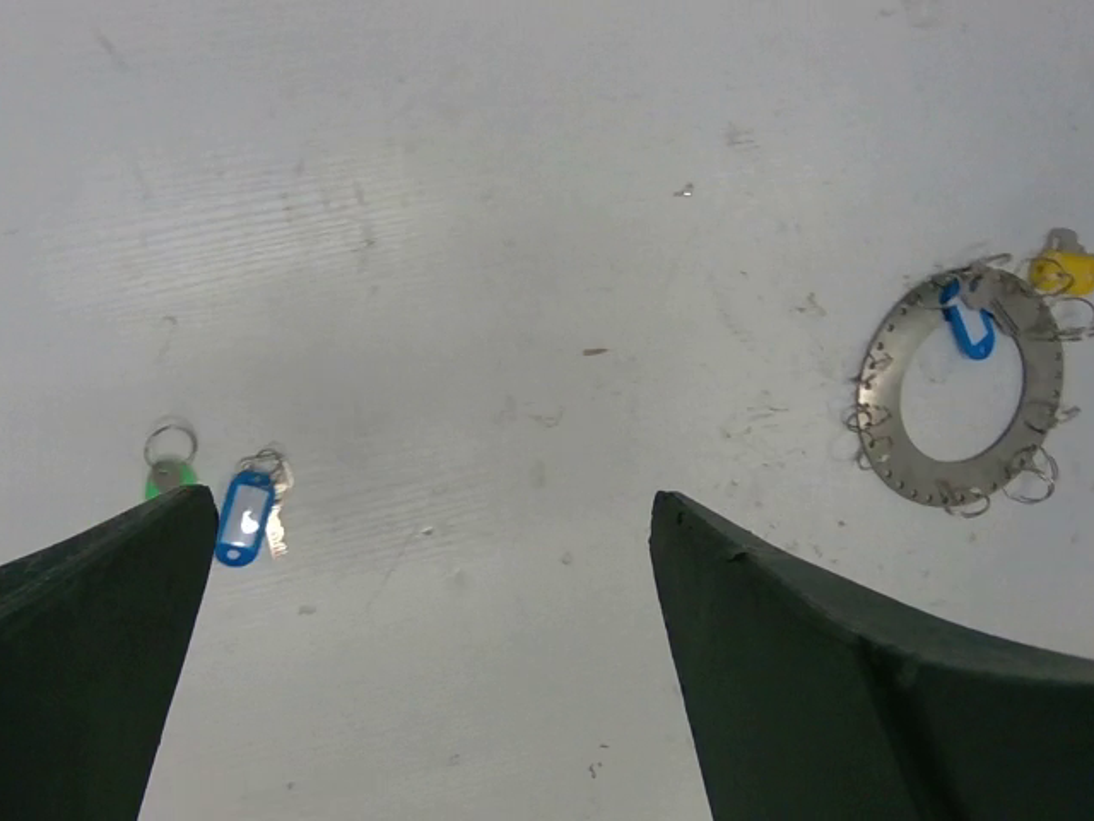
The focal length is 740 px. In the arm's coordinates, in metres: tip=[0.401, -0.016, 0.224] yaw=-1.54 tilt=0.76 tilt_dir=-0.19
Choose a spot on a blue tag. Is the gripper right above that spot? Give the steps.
Blue tag: at (250, 488)
Spot straight below the gripper: (356, 390)
Error right in the image ≈ -0.050 m
Error up in the image ≈ -0.045 m
Image right, in the arm's axes = (cos(yaw), sin(yaw)) = (cos(-1.54), sin(-1.54)) = (0.031, -1.000)
Image up, in the arm's axes = (-sin(yaw), cos(yaw)) = (1.000, 0.031)
Move = error right · image right + error up · image up = -0.050 · (0.031, -1.000) + (-0.045) · (1.000, 0.031) = (-0.047, 0.049) m
New position = tip + move = (0.401, -0.016) + (-0.047, 0.049) = (0.354, 0.033) m
Distance to move = √((-0.047)² + 0.049²) = 0.068 m
Lined up (within 0.02 m)? 0.068 ≥ 0.02, so no
